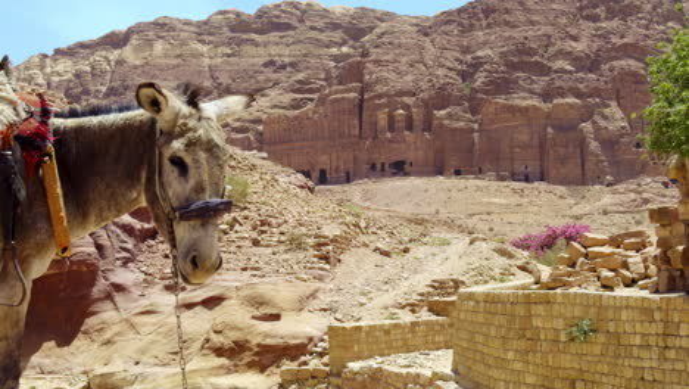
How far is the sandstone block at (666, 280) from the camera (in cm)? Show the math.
Endpoints: (666, 269), (666, 293)
Real size ≈ 27.7 cm
Size in pixels = 293 - 269 = 24 px
Focal length ≈ 740 px
Distance from the camera = focal length * real size / size in pixels = 740 * 27.7 / 24 = 854.1 cm
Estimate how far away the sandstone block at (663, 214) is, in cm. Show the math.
Endpoints: (648, 217), (678, 214)
Real size ≈ 36.7 cm
Size in pixels = sqrt((678 - 648)^2 + (217 - 214)^2) = 30 px
Distance from the camera = focal length * real size / size in pixels = 740 * 36.7 / 30 = 905.3 cm
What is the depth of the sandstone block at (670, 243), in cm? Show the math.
Endpoints: (656, 244), (684, 241)
Real size ≈ 33.1 cm
Size in pixels = sqrt((684 - 656)^2 + (244 - 241)^2) = 28 px
Distance from the camera = focal length * real size / size in pixels = 740 * 33.1 / 28 = 874.8 cm
